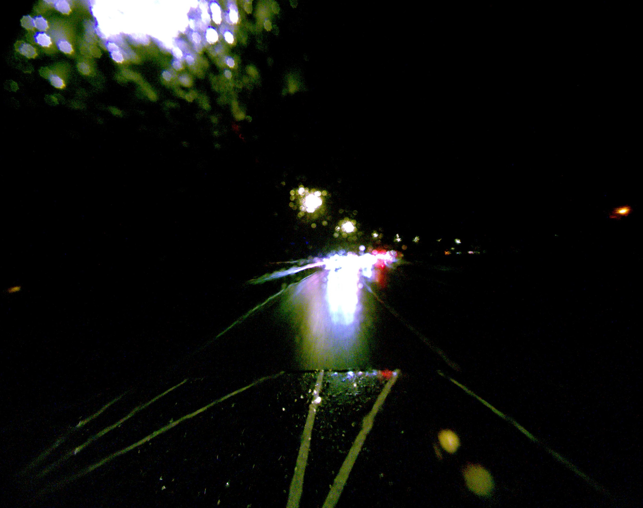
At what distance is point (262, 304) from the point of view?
7721 mm

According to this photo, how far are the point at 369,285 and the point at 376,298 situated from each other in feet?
11.3

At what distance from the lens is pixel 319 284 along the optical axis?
12.5m

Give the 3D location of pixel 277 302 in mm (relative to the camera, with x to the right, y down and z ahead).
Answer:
(-1641, 1676, 8199)

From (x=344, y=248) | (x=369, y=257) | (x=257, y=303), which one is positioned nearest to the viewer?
(x=257, y=303)

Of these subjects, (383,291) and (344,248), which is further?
(344,248)

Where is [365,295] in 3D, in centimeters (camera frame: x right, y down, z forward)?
(172, 158, 912)

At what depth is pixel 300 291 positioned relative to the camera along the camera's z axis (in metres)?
10.6

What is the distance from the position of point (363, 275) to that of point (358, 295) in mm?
8137

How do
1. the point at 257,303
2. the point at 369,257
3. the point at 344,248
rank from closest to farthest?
the point at 257,303 → the point at 344,248 → the point at 369,257

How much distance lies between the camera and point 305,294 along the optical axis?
985 centimetres

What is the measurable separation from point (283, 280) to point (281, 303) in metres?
5.33

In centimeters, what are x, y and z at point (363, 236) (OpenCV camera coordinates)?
(39, -19, 218)

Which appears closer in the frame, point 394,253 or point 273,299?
point 273,299

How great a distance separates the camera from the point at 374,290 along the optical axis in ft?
33.1

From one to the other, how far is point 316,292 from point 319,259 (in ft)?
95.6

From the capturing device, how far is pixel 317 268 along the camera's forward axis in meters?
24.7

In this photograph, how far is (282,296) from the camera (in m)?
9.49

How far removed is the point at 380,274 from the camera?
17121mm

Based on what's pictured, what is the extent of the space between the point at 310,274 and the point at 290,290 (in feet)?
24.2

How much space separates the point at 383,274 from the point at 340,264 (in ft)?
23.0

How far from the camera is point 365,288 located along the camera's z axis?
10.8 m

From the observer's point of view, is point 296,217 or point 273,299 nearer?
point 273,299
